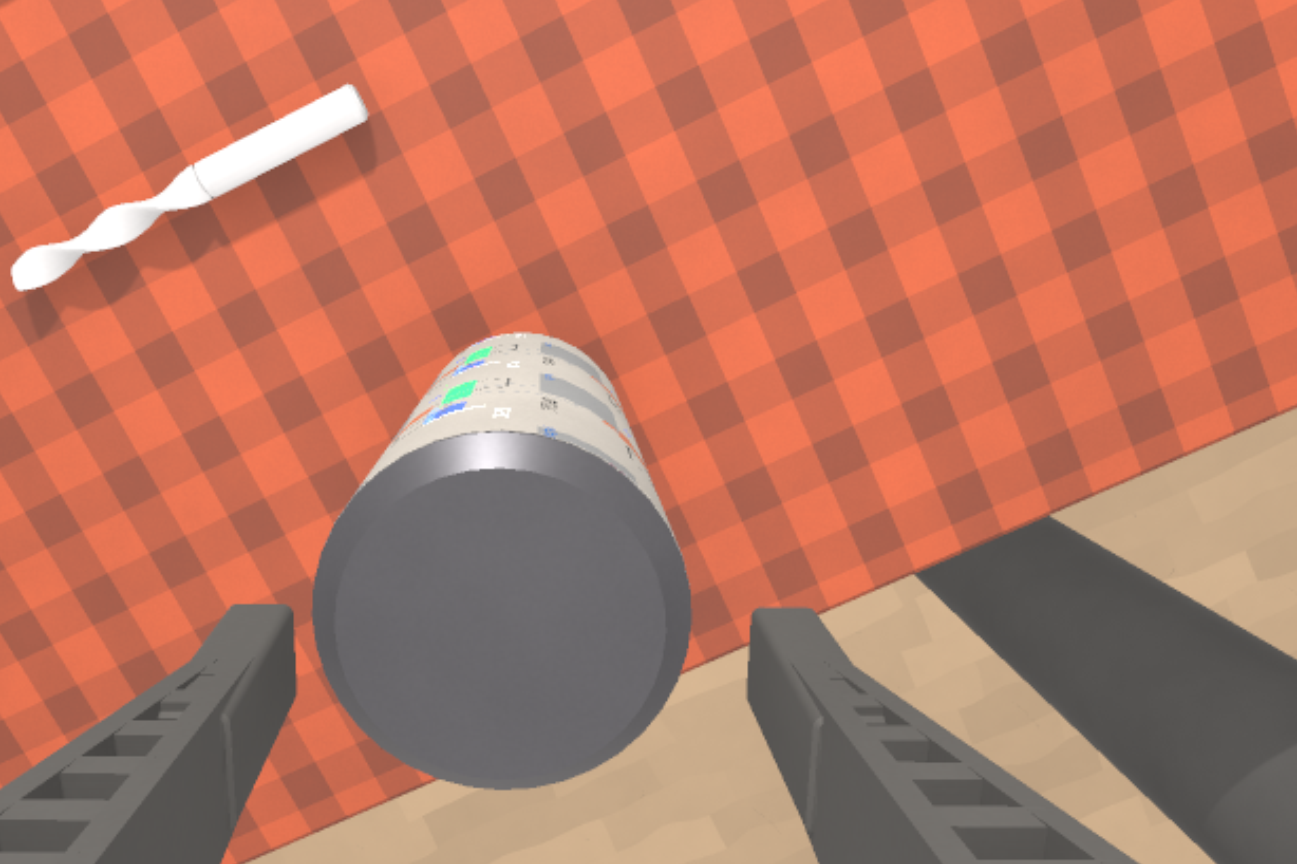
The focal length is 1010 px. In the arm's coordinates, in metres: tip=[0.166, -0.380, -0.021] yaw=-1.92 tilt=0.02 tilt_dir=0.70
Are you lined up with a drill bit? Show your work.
Drill bit: at (199, 182)
Where the gripper would land: (522, 642)
Error right in the image ≈ -0.083 m
Error up in the image ≈ 0.064 m
Image right, in the arm's axes = (cos(yaw), sin(yaw)) = (cos(-1.92), sin(-1.92)) = (-0.342, -0.940)
Image up, in the arm's axes = (-sin(yaw), cos(yaw)) = (0.940, -0.342)
Move = error right × image right + error up × image up = -0.083 × (-0.342, -0.940) + 0.064 × (0.940, -0.342) = (0.089, 0.056) m
Target = tip + move = (0.166, -0.380) + (0.089, 0.056) = (0.255, -0.324) m
Length of the move = √(0.089² + 0.056²) = 0.105 m
Lined up (within 0.02 m)? 0.105 ≥ 0.02, so no
